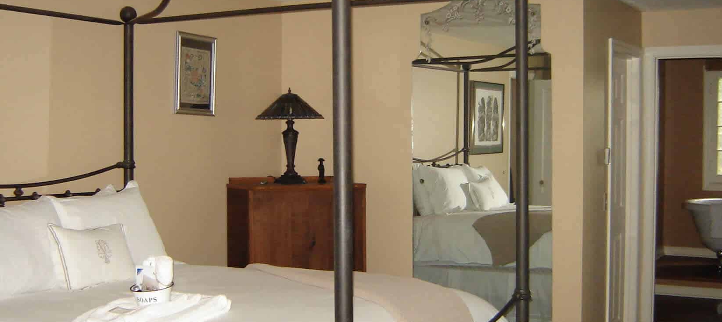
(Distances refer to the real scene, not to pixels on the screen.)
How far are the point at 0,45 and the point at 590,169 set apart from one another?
319 centimetres

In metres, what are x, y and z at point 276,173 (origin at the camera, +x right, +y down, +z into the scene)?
(-0.55, 0.08, 5.07)

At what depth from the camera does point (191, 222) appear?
14.3 feet

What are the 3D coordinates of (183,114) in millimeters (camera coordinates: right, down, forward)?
(-980, -255, 4269)

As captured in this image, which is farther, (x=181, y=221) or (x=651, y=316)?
(x=651, y=316)

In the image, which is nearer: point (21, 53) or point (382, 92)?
point (21, 53)

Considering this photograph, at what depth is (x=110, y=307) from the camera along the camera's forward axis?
250 cm

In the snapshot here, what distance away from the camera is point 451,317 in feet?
9.00

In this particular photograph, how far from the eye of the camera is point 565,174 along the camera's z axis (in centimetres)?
447

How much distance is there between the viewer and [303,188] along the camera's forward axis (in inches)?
174

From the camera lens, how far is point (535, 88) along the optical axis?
14.8 ft

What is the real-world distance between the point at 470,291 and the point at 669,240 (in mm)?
4175

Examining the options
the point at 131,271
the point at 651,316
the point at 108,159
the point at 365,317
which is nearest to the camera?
the point at 365,317

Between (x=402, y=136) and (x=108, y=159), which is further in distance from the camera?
(x=402, y=136)

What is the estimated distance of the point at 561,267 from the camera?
4.48 meters

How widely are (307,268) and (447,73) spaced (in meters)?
1.44

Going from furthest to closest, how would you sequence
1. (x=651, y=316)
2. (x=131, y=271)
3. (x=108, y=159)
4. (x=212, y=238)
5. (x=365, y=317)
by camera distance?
1. (x=651, y=316)
2. (x=212, y=238)
3. (x=108, y=159)
4. (x=131, y=271)
5. (x=365, y=317)

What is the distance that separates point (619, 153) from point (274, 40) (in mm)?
2381

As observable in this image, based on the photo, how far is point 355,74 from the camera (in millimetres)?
4930

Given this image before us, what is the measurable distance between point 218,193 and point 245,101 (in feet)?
1.97

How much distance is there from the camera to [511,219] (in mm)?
4579

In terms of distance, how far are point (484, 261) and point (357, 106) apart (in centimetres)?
126

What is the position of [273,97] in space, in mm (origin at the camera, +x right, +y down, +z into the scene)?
(-566, -413, 5020)
